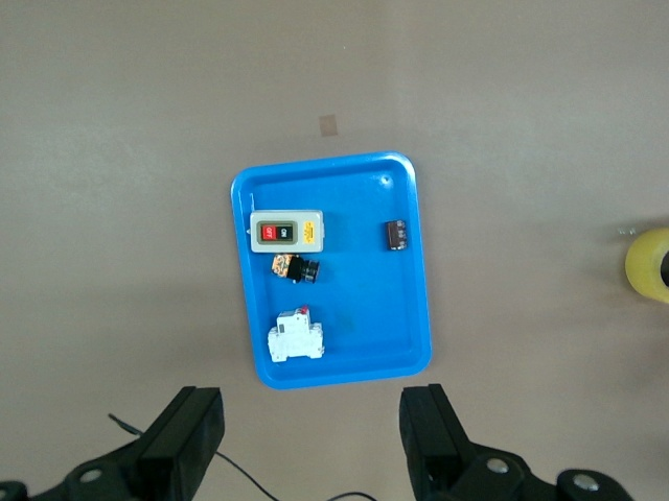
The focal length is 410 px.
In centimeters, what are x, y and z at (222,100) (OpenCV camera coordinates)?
(-16.9, -22.5, 58.8)

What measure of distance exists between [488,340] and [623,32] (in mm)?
486

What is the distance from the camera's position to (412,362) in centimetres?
60.4

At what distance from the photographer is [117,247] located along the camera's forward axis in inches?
24.19

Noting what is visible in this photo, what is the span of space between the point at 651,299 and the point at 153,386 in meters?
0.79

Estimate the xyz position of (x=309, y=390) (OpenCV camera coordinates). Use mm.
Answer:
(-44, 215, 640)

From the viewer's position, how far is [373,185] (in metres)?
0.60

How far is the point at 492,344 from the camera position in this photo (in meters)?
0.63

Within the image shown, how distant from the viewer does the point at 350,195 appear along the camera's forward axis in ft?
1.98

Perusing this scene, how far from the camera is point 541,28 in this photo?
1.882 feet

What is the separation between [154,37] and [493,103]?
500mm

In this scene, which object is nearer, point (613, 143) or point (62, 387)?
point (613, 143)

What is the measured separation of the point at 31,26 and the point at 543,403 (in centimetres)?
95.3

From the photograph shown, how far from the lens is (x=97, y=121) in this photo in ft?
1.94

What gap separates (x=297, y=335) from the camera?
589 mm

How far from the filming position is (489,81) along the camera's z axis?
1.912 feet

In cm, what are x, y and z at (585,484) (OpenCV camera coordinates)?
(7.6, 7.0, 12.3)

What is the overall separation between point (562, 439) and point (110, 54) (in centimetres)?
91.2

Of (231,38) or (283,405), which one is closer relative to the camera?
(231,38)

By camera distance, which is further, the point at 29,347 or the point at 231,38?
the point at 29,347

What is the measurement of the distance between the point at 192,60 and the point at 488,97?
432 millimetres
